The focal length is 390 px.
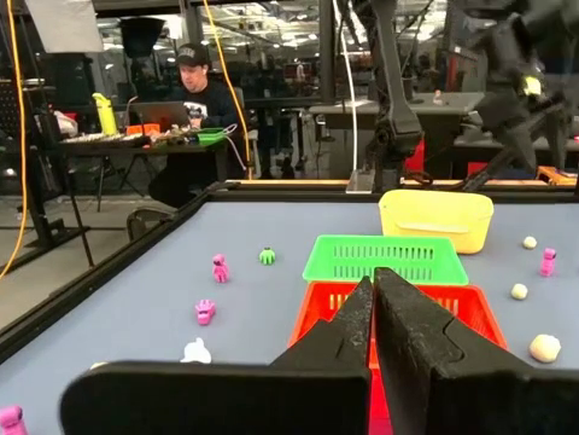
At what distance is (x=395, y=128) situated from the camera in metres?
0.672

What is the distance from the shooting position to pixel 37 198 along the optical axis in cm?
276.0

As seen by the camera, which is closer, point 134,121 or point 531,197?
point 531,197

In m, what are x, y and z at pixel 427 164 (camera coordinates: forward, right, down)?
(1.078, 0.392, -0.149)

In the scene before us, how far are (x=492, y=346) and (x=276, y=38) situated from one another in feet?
12.151

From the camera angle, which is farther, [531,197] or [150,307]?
[531,197]

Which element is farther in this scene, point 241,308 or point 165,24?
point 165,24

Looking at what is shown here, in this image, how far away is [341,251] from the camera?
1.524ft

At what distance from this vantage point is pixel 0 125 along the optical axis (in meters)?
2.178

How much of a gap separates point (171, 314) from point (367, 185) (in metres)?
0.482

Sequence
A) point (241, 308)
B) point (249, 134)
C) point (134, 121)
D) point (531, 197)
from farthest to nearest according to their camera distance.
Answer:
point (249, 134), point (134, 121), point (531, 197), point (241, 308)

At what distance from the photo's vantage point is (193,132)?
2.304 m

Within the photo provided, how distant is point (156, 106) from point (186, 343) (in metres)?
2.271

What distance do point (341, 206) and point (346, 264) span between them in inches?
11.18

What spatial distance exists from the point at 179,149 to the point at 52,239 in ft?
4.733

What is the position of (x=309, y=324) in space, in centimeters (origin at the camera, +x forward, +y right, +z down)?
(32.1, 1.7, 8.8)

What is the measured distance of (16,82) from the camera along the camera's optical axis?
2.071 metres

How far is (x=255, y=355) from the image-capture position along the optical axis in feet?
1.184

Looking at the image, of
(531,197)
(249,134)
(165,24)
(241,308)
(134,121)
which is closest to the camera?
(241,308)

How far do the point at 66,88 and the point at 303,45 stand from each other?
6.102 feet

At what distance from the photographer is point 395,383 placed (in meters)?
0.077

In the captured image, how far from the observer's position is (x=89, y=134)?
249.3 centimetres

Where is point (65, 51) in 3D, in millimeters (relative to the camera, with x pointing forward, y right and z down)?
(3260, -1759, -1312)
